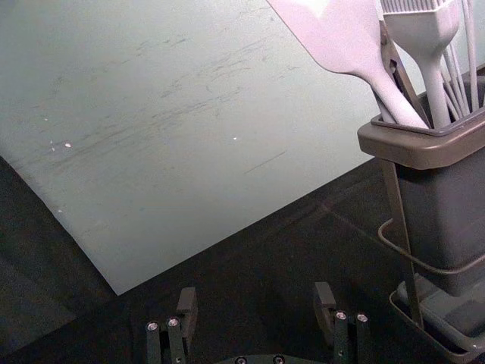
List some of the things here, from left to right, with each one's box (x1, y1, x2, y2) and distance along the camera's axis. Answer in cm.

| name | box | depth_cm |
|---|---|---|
| pink spatula | [268, 0, 427, 128] | 14.7 |
| white basting brush | [381, 0, 460, 128] | 12.9 |

